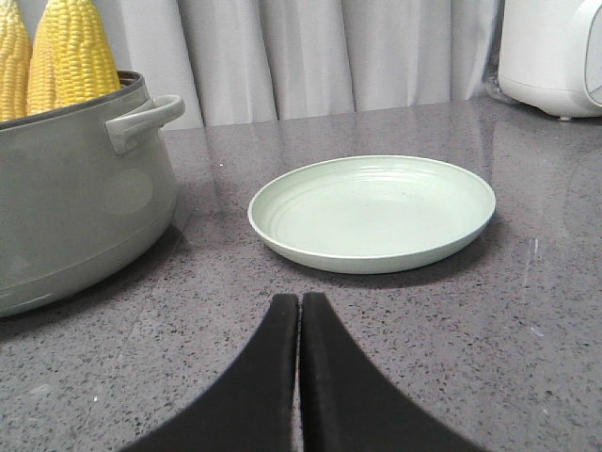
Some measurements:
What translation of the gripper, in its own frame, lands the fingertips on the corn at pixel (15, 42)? left by 9.9 in / up by 2.4 in / forward by 13.7 in
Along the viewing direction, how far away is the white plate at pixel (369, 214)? about 16.0 in
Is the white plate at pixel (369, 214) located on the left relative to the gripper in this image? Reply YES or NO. NO
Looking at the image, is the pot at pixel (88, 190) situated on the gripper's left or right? left
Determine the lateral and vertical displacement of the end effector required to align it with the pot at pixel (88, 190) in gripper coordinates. left by 5.4 in / down by 1.1 in
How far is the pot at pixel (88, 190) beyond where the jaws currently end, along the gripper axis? about 7.6 in
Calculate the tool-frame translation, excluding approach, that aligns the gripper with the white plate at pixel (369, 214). right by 2.5 in / down by 3.0 in
